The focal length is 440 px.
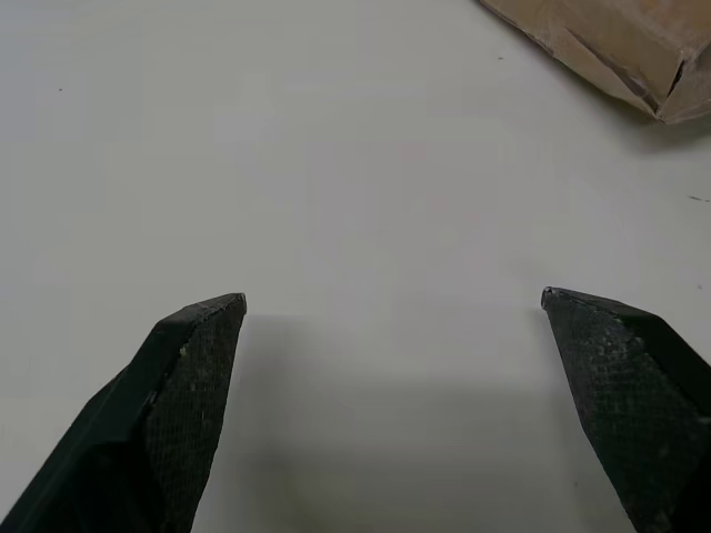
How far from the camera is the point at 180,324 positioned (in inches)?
2.98

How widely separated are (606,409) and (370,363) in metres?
0.05

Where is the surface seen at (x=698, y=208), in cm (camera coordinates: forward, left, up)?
(13.1, -10.5, 1.7)

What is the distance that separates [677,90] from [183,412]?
15.7cm

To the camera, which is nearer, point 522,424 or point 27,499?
point 27,499

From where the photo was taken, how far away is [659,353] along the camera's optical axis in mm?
67

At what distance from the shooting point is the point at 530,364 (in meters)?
0.10

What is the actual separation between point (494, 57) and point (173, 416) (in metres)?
0.19

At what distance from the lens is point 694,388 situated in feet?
0.20

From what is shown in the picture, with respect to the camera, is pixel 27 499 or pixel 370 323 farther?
pixel 370 323

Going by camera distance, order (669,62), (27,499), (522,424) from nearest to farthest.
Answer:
1. (27,499)
2. (522,424)
3. (669,62)

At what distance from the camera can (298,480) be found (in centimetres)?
8.9

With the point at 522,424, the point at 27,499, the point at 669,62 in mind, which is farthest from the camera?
the point at 669,62

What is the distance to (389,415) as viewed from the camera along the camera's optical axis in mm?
99

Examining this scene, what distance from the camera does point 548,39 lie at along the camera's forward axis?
16.8 cm

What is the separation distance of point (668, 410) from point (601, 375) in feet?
0.05

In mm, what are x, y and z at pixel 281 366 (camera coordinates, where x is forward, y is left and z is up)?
(105, 16, -24)

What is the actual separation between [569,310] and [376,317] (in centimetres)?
4.5

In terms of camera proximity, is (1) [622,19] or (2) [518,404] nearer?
(2) [518,404]

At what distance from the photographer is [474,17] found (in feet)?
0.68

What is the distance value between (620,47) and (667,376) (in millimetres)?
123

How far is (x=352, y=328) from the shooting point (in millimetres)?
111

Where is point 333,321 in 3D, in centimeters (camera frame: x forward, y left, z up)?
(11.2, 0.4, -1.4)
